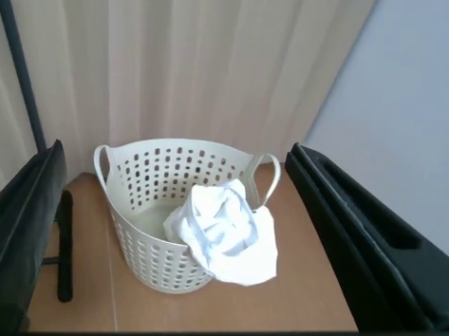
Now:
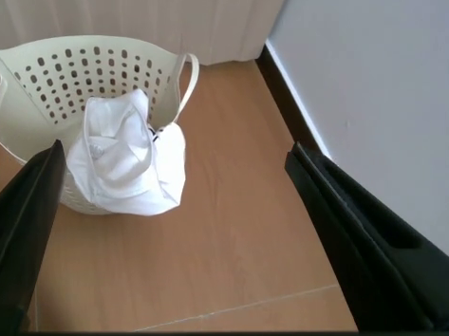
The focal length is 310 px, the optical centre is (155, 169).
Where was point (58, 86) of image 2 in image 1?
[142, 178]
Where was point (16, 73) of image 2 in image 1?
[118, 165]
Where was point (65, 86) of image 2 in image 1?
[147, 178]
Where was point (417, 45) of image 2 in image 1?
[437, 152]
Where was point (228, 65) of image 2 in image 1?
[265, 164]
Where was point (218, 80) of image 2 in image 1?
[260, 176]
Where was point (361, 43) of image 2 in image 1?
[387, 149]
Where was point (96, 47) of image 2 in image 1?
[179, 148]
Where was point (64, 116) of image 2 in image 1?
[139, 203]
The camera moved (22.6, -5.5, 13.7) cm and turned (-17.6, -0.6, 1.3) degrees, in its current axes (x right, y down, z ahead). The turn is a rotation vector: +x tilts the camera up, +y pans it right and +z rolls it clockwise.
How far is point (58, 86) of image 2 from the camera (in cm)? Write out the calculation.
Match in image 1: (142, 178)
Lens distortion: small
Without the rotation = (142, 178) rotated by (17.6, 0.6, -1.3) degrees = (144, 81)
Shift in x = 144 - 58 = 86 px
Pixels from centre = 144 - 155 = -11 px
Depth = (focal length * move right - pixels from centre * move ahead) / shift = (310 * 22.6 - (-11) * 13.7) / 86 = (7006 - (-150.7)) / 86 = 7156.7 / 86 = 83.2 cm
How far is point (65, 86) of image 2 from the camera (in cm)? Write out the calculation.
Match in image 1: (147, 178)
Lens distortion: small
Without the rotation = (147, 178) rotated by (17.6, 0.6, -1.3) degrees = (149, 81)
Shift in x = 149 - 65 = 84 px
Pixels from centre = 149 - 155 = -6 px
Depth = (focal length * move right - pixels from centre * move ahead) / shift = (310 * 22.6 - (-6) * 13.7) / 84 = (7006 - (-82.2)) / 84 = 7088.2 / 84 = 84.4 cm
